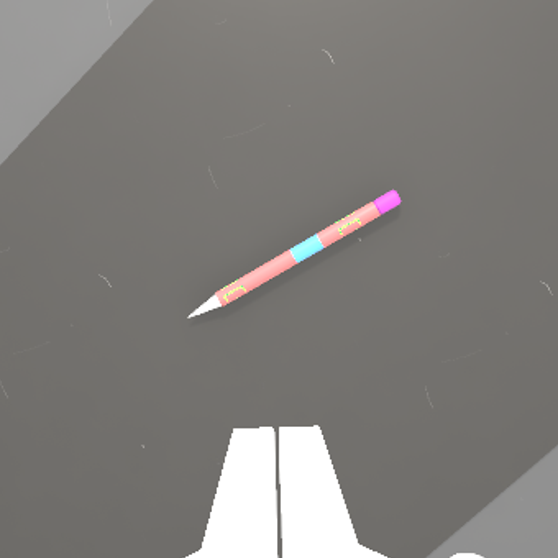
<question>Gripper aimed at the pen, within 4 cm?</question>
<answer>yes</answer>
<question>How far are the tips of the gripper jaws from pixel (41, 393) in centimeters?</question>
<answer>30.5 cm</answer>
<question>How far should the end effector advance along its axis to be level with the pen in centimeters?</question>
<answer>24.8 cm</answer>
